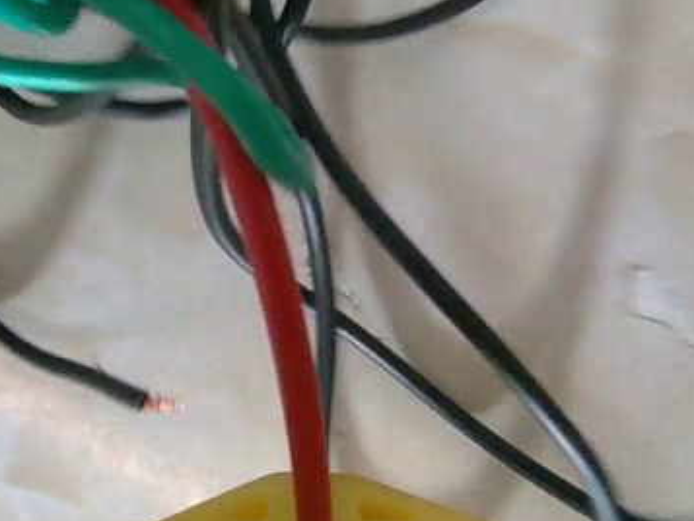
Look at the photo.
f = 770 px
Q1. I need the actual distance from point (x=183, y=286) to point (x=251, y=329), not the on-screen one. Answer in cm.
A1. It's about 1.4 cm.

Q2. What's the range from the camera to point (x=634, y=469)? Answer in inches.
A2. Point (x=634, y=469) sits about 5.1 in away.

